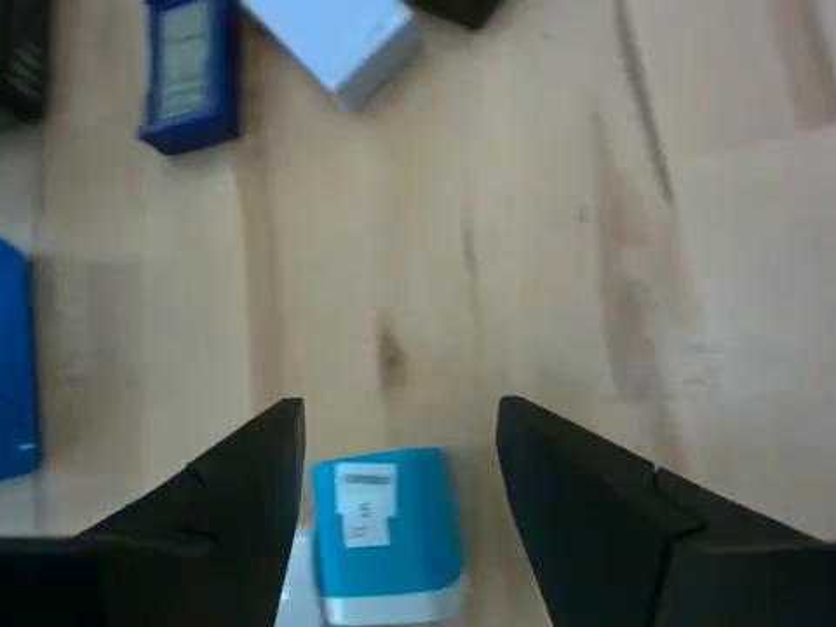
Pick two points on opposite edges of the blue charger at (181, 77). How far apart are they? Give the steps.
Actual size ≈ 3.4 cm
Endpoints: (150, 77), (239, 77)
Size in pixels = 239 − 150 = 89 px
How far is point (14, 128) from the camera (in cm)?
23.9
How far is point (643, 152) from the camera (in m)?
0.16
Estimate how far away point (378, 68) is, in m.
0.18
